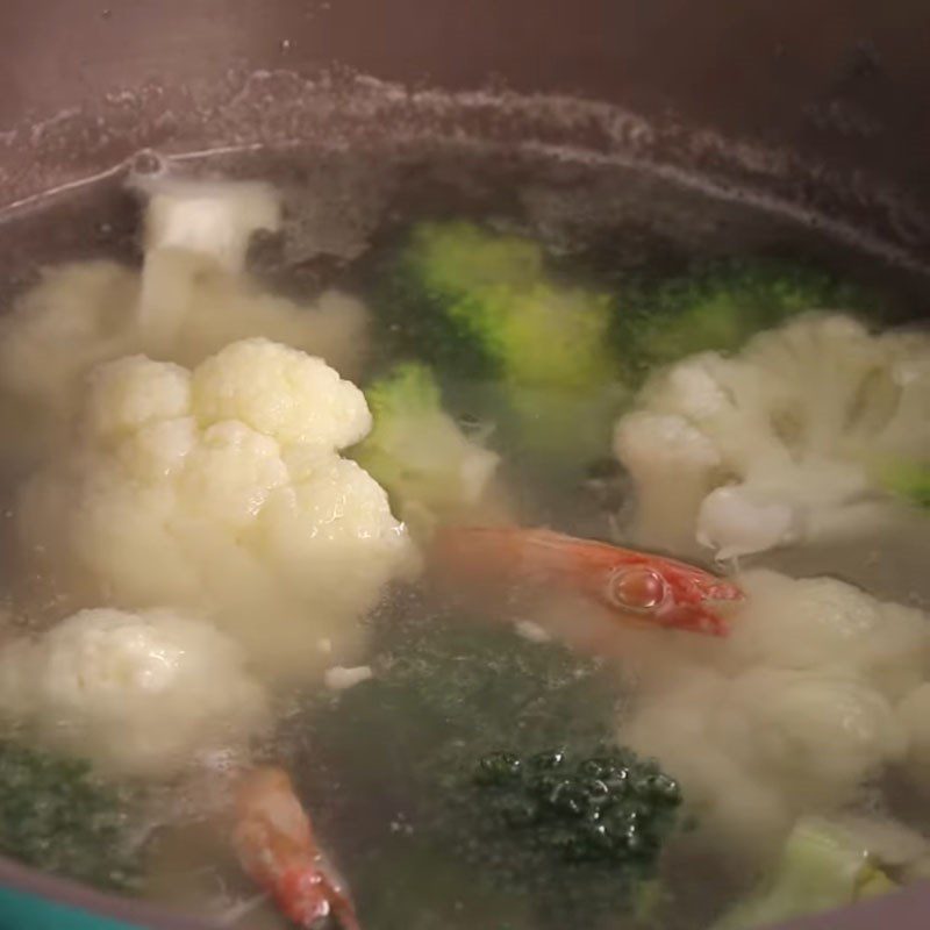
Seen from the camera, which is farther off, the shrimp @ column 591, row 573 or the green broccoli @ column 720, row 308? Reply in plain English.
In terms of distance to the camera, between the shrimp @ column 591, row 573 and the green broccoli @ column 720, row 308 the larger belongs to the green broccoli.
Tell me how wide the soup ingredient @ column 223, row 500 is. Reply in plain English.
In reality, the soup ingredient @ column 223, row 500 is 5.6 centimeters wide.
